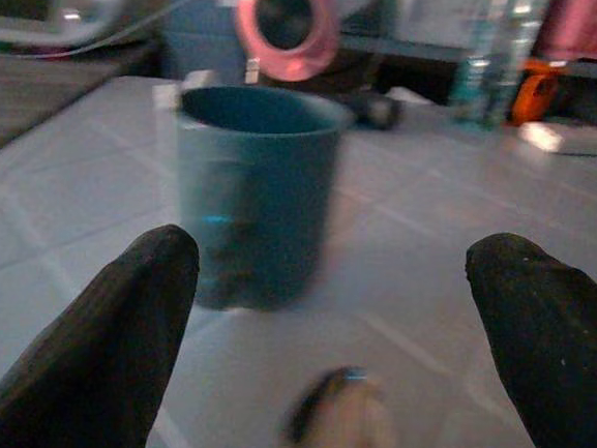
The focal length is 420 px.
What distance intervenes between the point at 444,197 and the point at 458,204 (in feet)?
0.048

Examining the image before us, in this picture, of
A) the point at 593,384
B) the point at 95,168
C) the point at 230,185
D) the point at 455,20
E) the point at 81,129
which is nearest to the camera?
the point at 593,384

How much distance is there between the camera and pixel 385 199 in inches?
12.12

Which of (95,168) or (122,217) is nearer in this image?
(122,217)

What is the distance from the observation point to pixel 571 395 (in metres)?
0.064

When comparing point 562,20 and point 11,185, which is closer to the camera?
point 11,185

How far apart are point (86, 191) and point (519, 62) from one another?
1.584 feet

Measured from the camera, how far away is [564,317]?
0.067m

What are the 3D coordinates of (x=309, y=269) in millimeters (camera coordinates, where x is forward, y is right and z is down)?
(192, 5, 21)

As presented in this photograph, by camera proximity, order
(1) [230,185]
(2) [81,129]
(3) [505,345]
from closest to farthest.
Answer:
(3) [505,345], (1) [230,185], (2) [81,129]

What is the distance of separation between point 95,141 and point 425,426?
0.350 m

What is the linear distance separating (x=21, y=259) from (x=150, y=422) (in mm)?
174

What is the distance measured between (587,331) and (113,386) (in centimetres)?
7.2

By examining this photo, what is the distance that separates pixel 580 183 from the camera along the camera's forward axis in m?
0.374

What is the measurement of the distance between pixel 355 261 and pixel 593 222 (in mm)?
200

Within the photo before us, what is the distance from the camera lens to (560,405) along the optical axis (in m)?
0.066

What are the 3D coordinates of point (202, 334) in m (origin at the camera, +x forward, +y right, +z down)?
(0.170, -0.039, 0.045)

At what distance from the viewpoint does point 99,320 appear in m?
0.063

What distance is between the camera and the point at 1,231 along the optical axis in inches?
8.92

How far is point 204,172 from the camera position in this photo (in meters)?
0.161

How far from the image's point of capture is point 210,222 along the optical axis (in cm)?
16.7

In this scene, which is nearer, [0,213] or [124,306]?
[124,306]

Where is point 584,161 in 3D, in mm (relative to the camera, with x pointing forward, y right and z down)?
(435, 300, -65)
